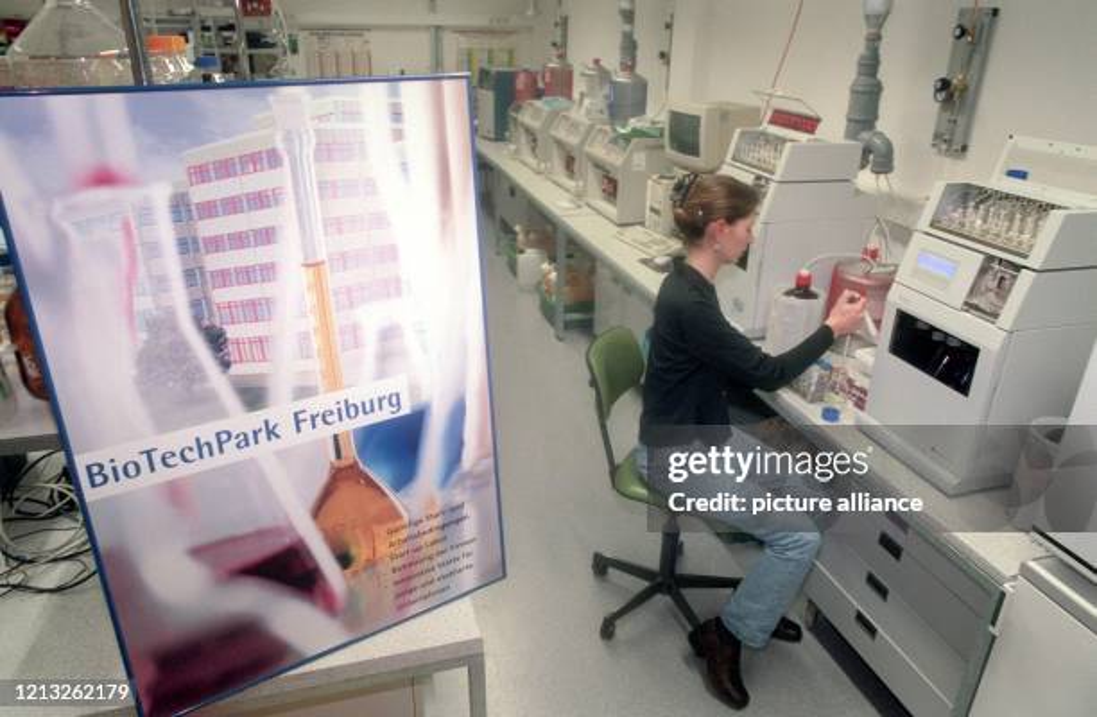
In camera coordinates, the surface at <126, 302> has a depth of 3.8 ft.
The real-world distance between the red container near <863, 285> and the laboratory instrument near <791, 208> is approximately 0.9 ft.
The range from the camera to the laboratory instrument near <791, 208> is 7.9 ft.
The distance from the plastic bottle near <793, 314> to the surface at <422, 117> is 4.3 ft.
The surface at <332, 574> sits 4.5 ft from the camera.
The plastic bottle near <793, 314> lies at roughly 7.5 ft from the camera.
